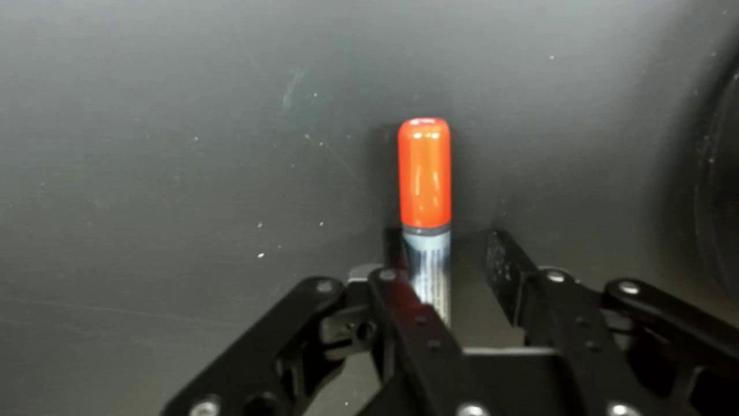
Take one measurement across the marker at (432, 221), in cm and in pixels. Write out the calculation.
True size ≈ 1.7 cm
Edge pixels: (402, 222), (450, 221)
Size in the image = sqrt((450 - 402)^2 + (222 - 221)^2) = 48 px
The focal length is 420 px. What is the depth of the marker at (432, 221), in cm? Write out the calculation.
Distance = focal length * true size / size in the image = 420 * 1.7 / 48 = 14.9 cm
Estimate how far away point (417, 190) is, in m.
0.145
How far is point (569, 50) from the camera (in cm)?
14.6
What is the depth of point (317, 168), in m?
0.159
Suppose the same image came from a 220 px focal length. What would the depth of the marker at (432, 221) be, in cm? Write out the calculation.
Distance = focal length * true size / size in the image = 220 * 1.7 / 48 = 7.8 cm
